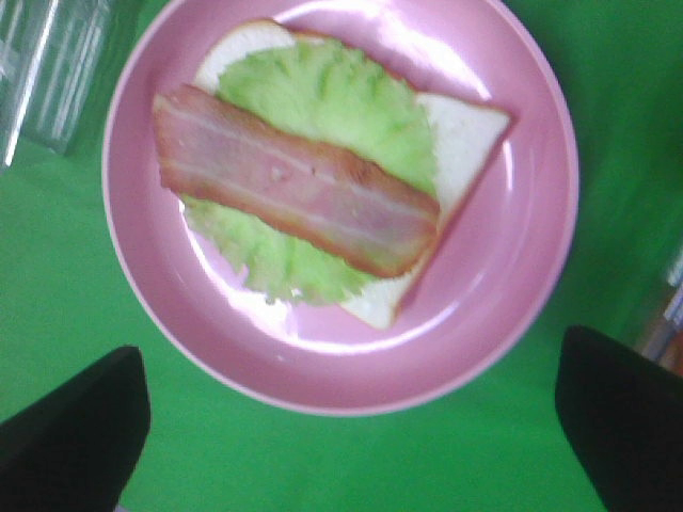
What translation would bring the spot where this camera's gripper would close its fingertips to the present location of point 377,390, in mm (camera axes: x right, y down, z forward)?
(16, 40, 124)

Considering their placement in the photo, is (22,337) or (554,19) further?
(22,337)

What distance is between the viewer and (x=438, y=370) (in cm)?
23.7

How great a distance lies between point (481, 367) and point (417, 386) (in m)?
0.031

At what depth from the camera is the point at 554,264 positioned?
0.208 metres

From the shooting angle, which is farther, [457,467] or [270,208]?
[457,467]

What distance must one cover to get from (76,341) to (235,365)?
4.51 inches

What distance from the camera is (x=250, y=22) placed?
0.229 metres

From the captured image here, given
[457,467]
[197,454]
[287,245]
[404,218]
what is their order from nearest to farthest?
[404,218] < [287,245] < [457,467] < [197,454]

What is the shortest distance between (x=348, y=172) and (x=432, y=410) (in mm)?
127

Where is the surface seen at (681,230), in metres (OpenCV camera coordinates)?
(0.141, -0.002, 0.223)

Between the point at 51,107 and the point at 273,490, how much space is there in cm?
23.8

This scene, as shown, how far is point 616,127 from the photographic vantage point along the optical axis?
0.223 m

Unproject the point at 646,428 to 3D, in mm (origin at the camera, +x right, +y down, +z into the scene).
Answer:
(50, 32, 89)

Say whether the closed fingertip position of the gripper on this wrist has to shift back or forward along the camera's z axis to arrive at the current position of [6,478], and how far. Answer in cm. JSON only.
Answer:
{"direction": "back", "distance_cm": 4.7}

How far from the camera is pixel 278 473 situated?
0.292 metres

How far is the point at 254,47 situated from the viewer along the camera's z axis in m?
0.228

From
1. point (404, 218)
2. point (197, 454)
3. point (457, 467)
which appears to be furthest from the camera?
point (197, 454)

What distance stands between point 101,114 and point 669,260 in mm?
279

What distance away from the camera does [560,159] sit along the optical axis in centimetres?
20.3

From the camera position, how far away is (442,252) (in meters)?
0.245

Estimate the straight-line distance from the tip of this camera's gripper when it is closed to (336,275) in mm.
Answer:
112

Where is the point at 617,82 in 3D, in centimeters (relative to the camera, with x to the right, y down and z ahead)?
(11.3, -6.3, 22.1)

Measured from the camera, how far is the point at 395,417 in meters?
0.269

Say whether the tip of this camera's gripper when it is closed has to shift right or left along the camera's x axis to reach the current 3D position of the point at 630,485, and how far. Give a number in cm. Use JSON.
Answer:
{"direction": "right", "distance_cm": 5.1}

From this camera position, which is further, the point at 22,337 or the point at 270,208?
the point at 22,337
